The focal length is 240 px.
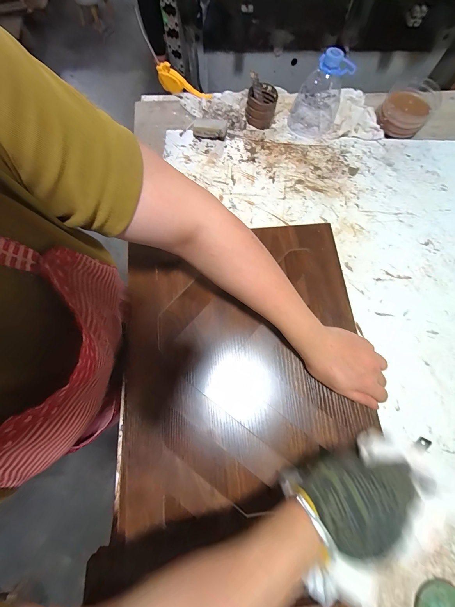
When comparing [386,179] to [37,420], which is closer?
[37,420]

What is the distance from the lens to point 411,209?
0.503 meters

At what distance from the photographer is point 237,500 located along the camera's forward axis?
29.8 centimetres

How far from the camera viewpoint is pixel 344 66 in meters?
0.462

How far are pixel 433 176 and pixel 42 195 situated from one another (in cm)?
70.3

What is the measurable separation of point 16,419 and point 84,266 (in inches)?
5.09

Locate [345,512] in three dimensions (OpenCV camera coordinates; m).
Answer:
(0.113, 0.199, 0.233)

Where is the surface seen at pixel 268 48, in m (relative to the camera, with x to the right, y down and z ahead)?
(0.226, -1.400, 1.344)

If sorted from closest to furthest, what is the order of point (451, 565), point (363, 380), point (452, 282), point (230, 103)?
point (363, 380)
point (451, 565)
point (452, 282)
point (230, 103)

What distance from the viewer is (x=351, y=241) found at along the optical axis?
482 mm

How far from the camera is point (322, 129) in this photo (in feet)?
1.841

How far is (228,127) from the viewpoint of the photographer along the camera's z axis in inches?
22.14

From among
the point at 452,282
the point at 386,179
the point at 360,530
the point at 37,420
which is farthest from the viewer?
the point at 386,179

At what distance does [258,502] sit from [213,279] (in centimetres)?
27.7

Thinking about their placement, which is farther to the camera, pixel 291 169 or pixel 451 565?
pixel 291 169

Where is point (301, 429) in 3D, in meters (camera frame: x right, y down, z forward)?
(0.098, 0.165, 0.321)

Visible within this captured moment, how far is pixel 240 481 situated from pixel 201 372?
14.0 cm

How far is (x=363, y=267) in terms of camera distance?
0.462 metres

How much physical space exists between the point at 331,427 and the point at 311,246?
0.870ft

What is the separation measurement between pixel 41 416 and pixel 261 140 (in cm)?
62.3

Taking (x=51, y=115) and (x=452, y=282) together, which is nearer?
(x=51, y=115)

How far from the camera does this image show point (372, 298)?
44.7 centimetres

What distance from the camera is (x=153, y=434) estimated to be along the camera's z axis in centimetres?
31.4
